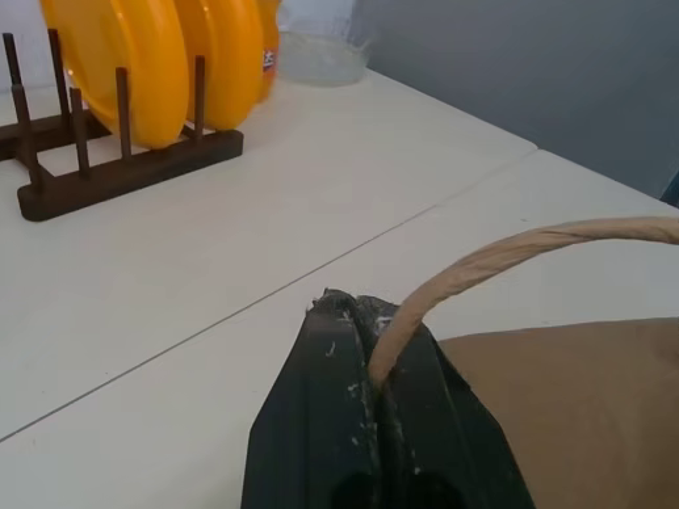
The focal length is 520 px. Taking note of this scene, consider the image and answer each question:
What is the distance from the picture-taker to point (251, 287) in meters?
0.350

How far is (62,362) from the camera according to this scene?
272 mm

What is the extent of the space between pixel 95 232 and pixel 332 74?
43.9 centimetres

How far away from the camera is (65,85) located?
17.35 inches

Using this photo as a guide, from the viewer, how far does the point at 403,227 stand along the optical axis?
444 millimetres

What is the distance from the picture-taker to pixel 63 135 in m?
0.453

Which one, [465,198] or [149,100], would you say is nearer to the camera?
[149,100]

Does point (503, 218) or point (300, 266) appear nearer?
point (300, 266)

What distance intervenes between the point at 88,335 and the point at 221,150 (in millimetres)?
236

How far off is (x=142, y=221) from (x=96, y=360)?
141 mm

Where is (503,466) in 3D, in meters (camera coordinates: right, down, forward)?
(0.019, 0.025, 0.061)

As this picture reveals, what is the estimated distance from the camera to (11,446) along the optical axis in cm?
22.9

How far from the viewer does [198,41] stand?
1.334 ft

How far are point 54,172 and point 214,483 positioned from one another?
308 millimetres

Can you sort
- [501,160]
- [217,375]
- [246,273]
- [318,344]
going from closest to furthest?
[318,344] → [217,375] → [246,273] → [501,160]

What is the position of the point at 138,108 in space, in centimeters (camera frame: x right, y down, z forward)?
(-14.9, -10.9, 38.0)

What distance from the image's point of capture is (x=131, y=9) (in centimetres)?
33.2

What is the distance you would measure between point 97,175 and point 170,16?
0.446 ft

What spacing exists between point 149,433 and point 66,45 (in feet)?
1.098

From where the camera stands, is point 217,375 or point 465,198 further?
point 465,198

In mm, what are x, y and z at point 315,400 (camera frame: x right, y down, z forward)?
(-3, 18, 64)

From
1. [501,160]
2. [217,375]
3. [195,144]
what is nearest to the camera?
[217,375]

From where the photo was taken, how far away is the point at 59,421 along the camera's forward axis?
0.244 m
